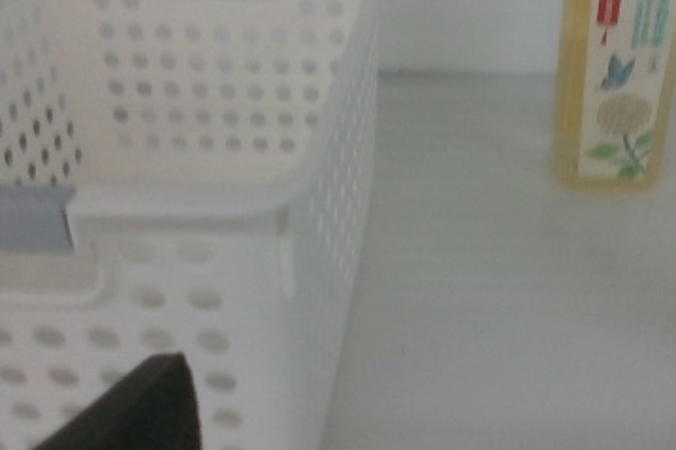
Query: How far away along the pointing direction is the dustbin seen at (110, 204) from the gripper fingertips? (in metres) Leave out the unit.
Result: 0.089
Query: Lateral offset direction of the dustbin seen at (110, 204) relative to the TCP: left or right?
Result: left
